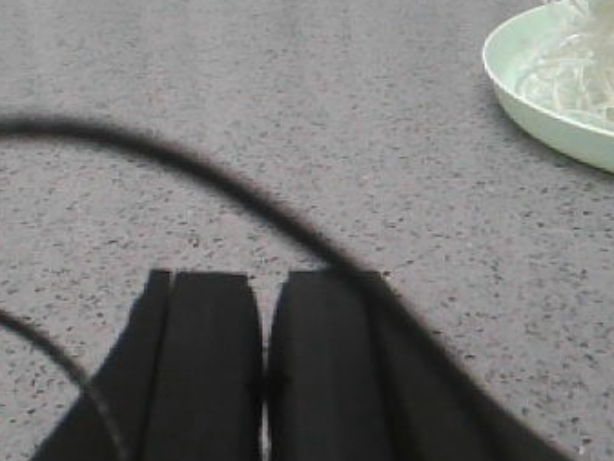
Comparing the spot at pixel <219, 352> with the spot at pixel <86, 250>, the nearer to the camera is the spot at pixel <219, 352>.
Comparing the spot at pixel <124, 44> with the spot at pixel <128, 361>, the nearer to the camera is the spot at pixel <128, 361>.
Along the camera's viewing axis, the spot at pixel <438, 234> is 294 mm out.
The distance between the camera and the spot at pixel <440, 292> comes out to 267 mm.
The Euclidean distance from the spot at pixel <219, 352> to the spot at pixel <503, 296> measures 178 mm.
